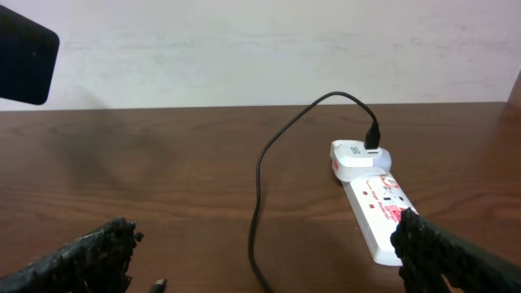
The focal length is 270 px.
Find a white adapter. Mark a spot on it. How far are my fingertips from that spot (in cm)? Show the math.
Where the fingertips would meet: pixel (257, 242), depth ≈ 9.5 cm
White adapter: pixel (378, 200), depth ≈ 29.9 cm
Forward = object depth - fingertip depth = 29.9 - 9.5 = 20.4 cm
Right of the fingertips ≈ 13.8 cm
Down from the fingertips ≈ 2.8 cm
Total distance = sqrt(forward^2 + right^2 + down^2) = sqrt(20.4^2 + 13.8^2 + 2.8^2) = 24.8 cm
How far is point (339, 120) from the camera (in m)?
0.54
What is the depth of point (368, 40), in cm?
53.4
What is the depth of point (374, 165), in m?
0.33
